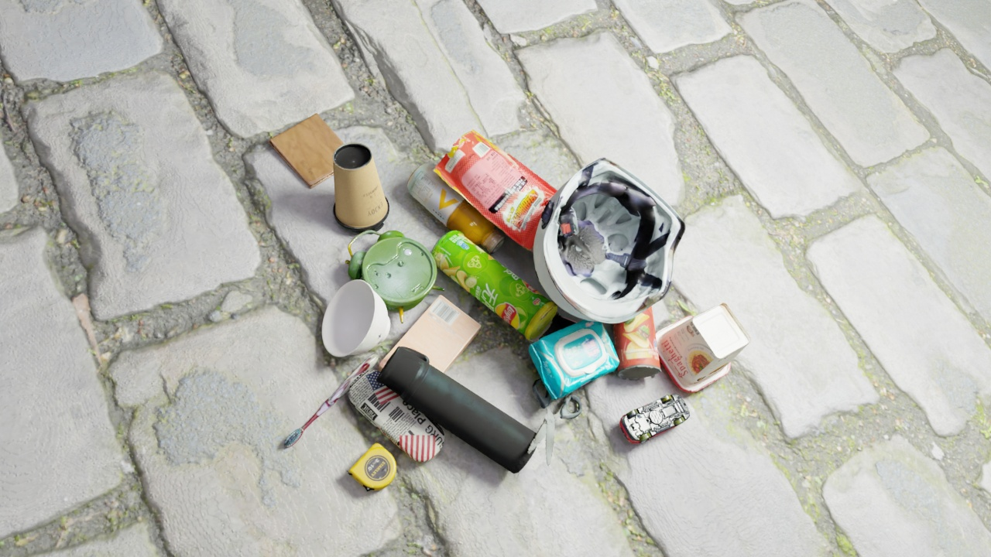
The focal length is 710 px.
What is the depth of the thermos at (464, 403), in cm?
103.0
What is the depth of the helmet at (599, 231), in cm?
111.1
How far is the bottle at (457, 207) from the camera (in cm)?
120.0
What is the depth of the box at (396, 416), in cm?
103.6
